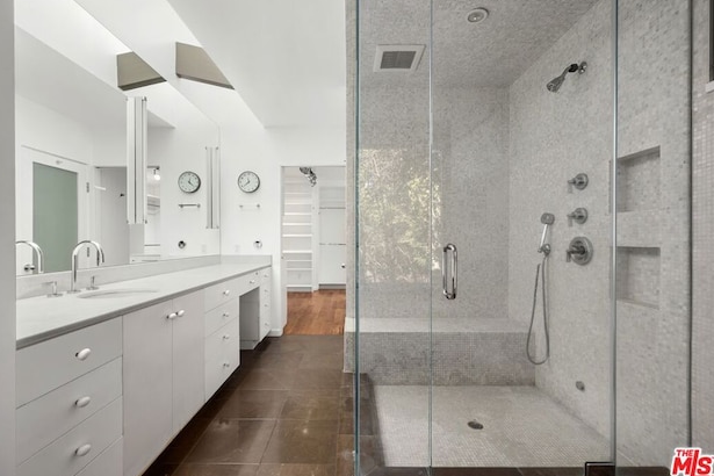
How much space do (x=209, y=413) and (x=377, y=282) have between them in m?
1.35

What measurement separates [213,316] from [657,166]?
2.55 meters

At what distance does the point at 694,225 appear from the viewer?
53.9 inches

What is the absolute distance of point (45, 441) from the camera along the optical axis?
0.96 m

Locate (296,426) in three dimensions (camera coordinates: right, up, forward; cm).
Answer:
(-36, -111, 193)

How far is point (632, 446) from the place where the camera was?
1510 millimetres

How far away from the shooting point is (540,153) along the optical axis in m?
1.93

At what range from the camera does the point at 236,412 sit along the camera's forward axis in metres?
2.08

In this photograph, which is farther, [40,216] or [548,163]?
[548,163]

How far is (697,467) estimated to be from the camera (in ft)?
4.39

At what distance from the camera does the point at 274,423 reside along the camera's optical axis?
1963 millimetres

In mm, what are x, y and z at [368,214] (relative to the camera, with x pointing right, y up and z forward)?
(72, 147, 2029)

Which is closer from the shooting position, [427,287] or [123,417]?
[123,417]

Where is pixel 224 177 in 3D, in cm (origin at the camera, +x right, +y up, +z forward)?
(-152, 70, 376)

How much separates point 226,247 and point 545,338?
323 cm

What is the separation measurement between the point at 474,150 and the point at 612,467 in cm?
172

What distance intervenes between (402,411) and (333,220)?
592 cm

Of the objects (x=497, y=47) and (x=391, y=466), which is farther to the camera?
(x=497, y=47)

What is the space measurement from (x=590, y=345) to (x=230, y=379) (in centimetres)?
245

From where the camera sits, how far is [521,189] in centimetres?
198

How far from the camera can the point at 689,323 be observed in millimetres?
1377

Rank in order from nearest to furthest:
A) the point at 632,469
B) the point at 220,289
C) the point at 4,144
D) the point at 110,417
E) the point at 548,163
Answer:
the point at 4,144 < the point at 110,417 < the point at 632,469 < the point at 548,163 < the point at 220,289

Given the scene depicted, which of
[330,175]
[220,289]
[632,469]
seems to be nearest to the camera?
[632,469]
